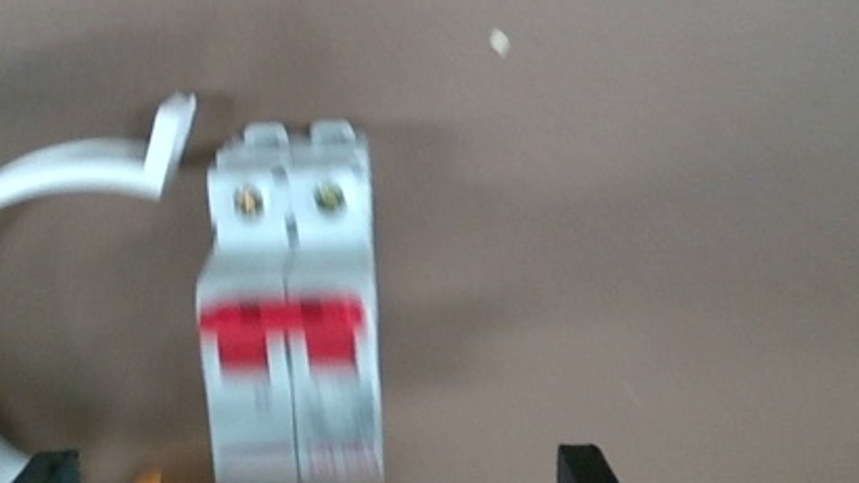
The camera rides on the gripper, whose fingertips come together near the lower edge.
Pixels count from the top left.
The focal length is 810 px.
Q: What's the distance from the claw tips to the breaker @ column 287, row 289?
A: Looks like 37 mm.
